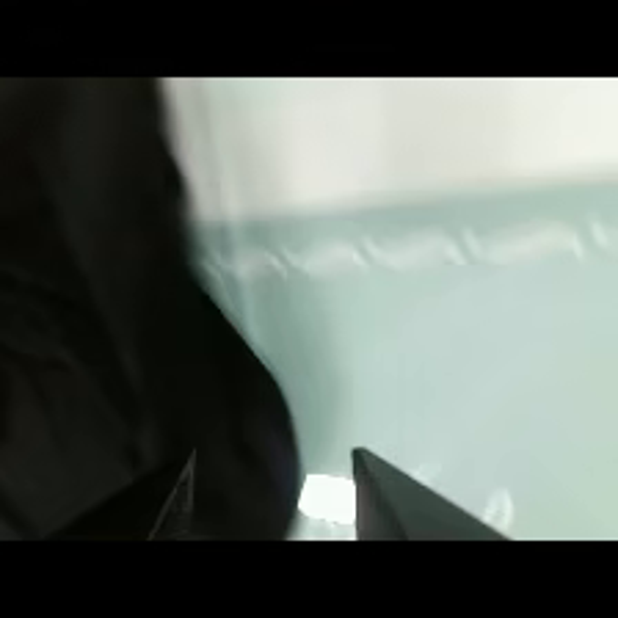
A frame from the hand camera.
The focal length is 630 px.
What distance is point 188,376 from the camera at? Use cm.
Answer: About 27.4 cm
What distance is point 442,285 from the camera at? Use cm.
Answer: About 21.3 cm
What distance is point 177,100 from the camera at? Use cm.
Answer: About 25.7 cm
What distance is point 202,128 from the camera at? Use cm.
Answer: About 25.6 cm
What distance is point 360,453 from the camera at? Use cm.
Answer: About 18.9 cm
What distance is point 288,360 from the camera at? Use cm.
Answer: About 26.3 cm
